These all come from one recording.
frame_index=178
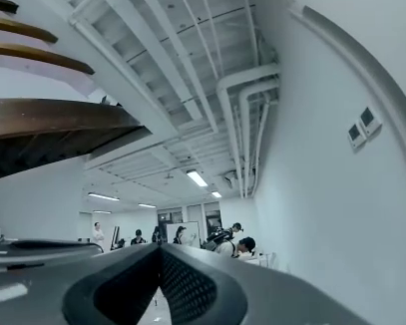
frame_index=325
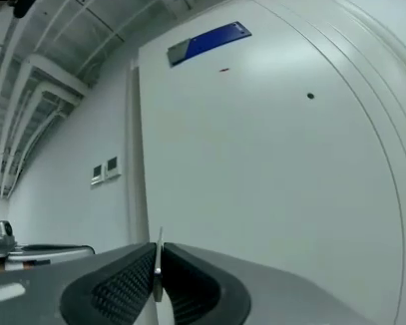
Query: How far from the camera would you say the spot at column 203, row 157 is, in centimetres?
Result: 34.5
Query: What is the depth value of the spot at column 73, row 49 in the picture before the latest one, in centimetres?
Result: 59.7
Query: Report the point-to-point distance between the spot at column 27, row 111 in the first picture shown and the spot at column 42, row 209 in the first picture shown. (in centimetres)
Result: 148.7
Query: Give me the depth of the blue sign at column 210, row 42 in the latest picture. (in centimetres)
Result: 44.3
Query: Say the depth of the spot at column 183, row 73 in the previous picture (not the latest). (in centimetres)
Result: 119.3
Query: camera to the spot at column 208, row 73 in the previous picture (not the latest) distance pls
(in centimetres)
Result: 136.0
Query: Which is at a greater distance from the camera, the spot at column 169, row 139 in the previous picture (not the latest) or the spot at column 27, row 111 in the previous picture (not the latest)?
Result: spot at column 169, row 139 in the previous picture (not the latest)
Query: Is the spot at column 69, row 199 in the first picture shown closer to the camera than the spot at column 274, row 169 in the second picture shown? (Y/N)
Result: N
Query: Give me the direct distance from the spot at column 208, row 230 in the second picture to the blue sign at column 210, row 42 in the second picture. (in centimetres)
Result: 55.9
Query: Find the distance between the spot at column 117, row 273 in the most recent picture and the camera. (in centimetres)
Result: 4.9
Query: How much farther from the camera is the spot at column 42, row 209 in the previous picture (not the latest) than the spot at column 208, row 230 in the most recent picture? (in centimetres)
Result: 75.8
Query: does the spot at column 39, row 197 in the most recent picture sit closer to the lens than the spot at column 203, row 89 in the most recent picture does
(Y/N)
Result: N
